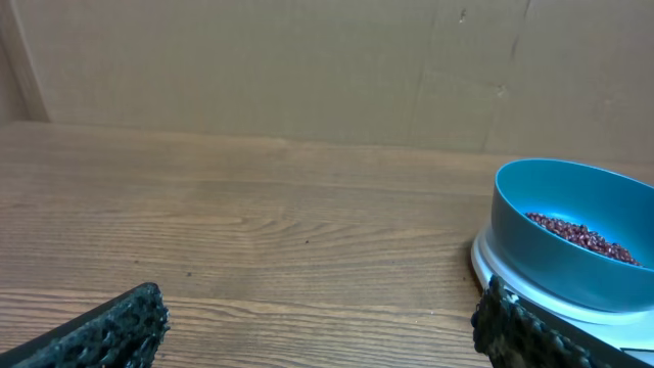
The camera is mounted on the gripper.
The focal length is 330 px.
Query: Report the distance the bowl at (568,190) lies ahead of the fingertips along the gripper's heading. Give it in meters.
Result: about 0.249m
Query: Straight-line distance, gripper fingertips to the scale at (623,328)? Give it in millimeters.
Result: about 309mm
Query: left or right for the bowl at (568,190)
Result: right
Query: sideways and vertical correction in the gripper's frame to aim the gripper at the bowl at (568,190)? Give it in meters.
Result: right 0.262m, down 0.091m
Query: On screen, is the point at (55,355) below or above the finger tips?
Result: below
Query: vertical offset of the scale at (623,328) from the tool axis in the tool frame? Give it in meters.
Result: down 0.151m
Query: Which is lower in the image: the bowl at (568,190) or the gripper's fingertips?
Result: the gripper's fingertips
